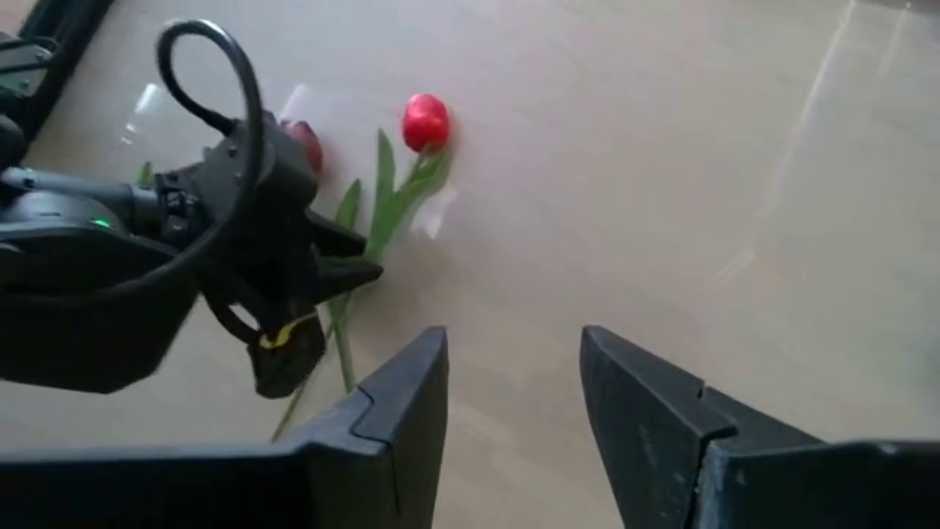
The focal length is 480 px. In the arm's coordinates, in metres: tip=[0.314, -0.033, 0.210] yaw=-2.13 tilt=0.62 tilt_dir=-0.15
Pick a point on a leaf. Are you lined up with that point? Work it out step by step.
Leaf: pixel (347, 213)
Where the gripper would land if lowered straight down: (586, 358)
Gap right in the picture ~ -0.176 m
Gap up in the picture ~ 0.110 m
Picture right, in the arm's axes = (cos(yaw), sin(yaw)) = (cos(-2.13), sin(-2.13)) = (-0.531, -0.848)
Picture up, in the arm's axes = (-sin(yaw), cos(yaw)) = (0.848, -0.531)
Move = gap right * picture right + gap up * picture up = -0.176 * (-0.531, -0.848) + 0.110 * (0.848, -0.531) = (0.187, 0.091) m
Goal = tip + move = (0.314, -0.033) + (0.187, 0.091) = (0.501, 0.058) m
Distance to move = sqrt(0.187**2 + 0.091**2) = 0.208 m
Lined up (within 0.02 m)? 0.208 >= 0.02, so no
